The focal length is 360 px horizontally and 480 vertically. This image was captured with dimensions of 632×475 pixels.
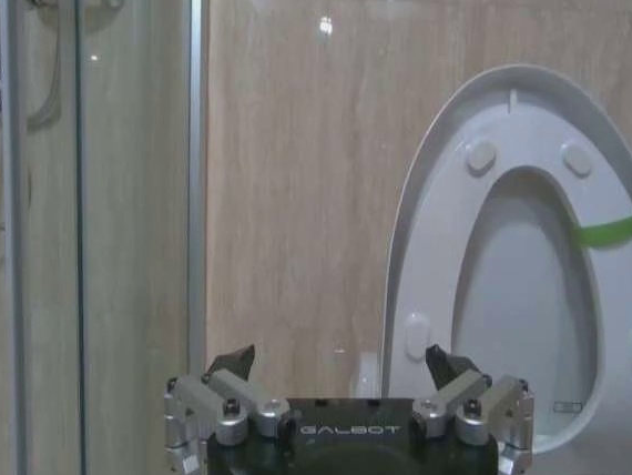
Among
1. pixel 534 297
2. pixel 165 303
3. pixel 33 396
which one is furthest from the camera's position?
pixel 165 303

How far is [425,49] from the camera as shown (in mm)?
824

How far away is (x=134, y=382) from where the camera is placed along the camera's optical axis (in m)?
0.699

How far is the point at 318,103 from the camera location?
0.850 meters

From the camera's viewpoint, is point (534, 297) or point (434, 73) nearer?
point (534, 297)

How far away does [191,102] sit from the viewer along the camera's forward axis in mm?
841

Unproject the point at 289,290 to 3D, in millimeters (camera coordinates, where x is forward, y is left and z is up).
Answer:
(882, 63, -98)

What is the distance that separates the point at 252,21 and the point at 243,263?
432 millimetres

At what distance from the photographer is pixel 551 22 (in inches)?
31.58

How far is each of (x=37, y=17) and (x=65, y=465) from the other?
0.447m

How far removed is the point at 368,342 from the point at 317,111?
43.5 cm

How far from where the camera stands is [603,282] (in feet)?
1.633

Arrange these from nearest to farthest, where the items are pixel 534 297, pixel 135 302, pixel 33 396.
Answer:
pixel 33 396, pixel 534 297, pixel 135 302

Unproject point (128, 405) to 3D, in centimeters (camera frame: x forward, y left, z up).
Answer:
(67.7, 35.2, -23.7)

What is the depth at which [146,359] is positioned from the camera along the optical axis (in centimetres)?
74.7

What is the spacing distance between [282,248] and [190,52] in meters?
0.396

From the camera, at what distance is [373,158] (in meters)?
0.848

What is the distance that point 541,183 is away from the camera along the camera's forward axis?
0.537 metres

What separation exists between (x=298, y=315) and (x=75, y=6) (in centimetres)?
61.2

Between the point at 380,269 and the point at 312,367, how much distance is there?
0.821 feet

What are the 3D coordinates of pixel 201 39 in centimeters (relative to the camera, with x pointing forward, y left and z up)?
(83.5, 26.3, 34.0)

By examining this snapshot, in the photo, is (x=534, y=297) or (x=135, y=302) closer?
(x=534, y=297)
